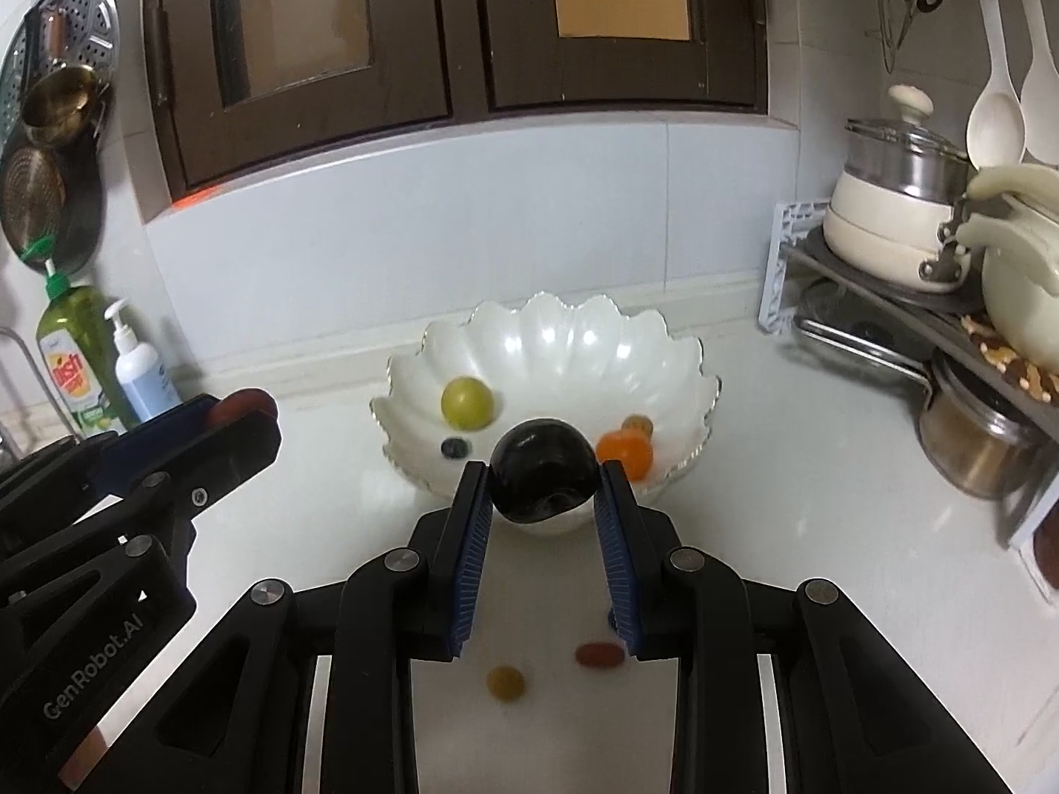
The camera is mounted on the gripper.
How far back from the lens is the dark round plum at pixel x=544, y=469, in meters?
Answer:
0.109 m
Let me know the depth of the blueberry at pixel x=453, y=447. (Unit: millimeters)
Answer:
372 mm
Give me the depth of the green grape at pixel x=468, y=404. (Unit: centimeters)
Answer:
39.3 cm
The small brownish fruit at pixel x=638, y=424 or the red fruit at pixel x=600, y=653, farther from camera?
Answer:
the small brownish fruit
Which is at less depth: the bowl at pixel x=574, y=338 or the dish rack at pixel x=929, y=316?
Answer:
the dish rack
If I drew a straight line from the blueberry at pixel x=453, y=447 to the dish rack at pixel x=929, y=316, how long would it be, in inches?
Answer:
17.1 in
